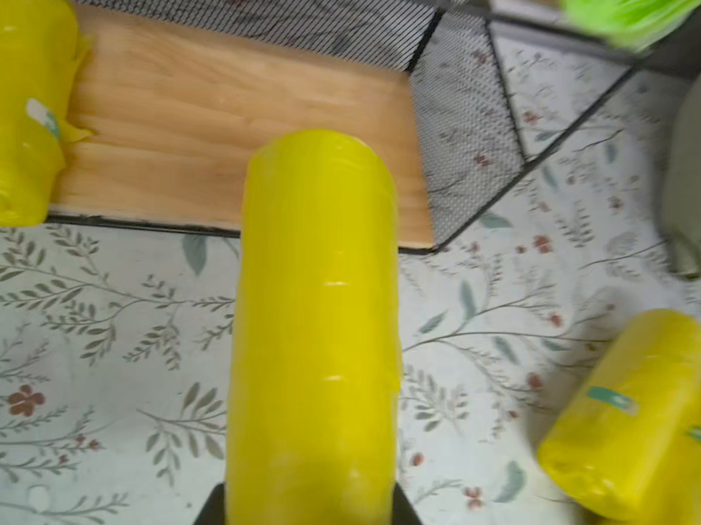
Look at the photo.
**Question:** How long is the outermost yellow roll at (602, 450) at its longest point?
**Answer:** around 5.3in

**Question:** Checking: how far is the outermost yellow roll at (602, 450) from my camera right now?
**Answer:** 8.5in.

